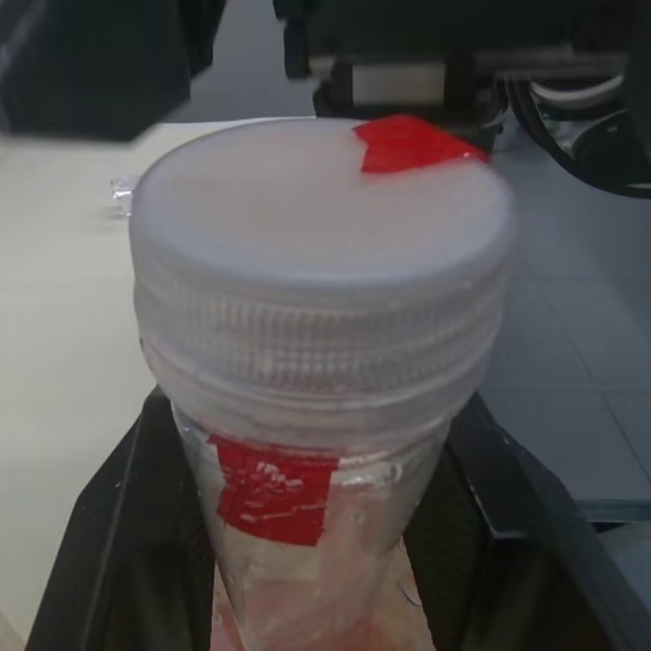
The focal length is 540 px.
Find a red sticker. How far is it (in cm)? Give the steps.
Pixel: (277, 491)
Opposite edges: (225, 485), (326, 504)
Apparent size = √((326 − 225)² + (504 − 485)²) = 103 px
Actual size ≈ 1.1 cm
Depth = focal length × actual size / apparent size = 540 × 1.1 / 103 = 5.8 cm
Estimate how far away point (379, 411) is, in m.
0.052
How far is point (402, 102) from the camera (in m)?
0.111
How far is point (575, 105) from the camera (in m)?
0.228
